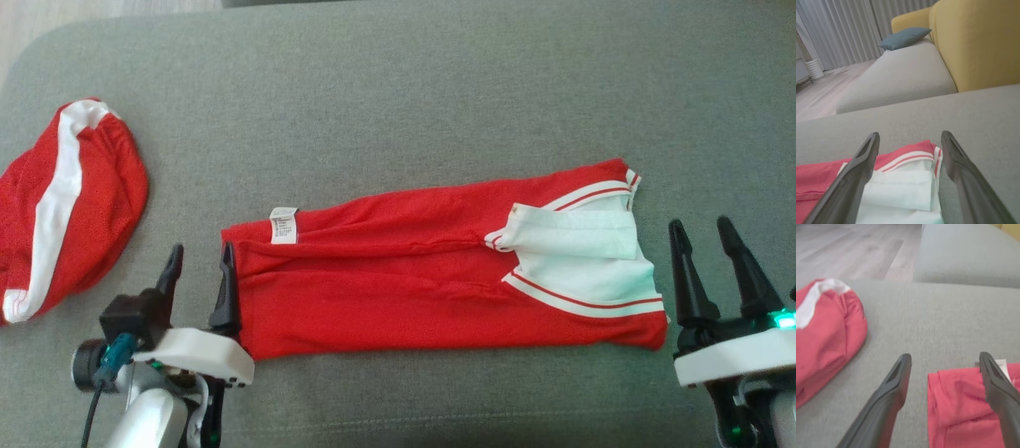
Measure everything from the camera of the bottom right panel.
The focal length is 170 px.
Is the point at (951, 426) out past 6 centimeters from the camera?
yes
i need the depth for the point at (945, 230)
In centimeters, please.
Roughly 90.0 centimeters.
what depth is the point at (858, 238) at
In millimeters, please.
I'd estimate 2225 millimeters.
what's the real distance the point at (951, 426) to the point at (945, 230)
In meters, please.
Straight line: 1.000 meters.
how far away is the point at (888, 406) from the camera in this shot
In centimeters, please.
About 7.3 centimeters.
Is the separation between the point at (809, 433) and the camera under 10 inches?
yes
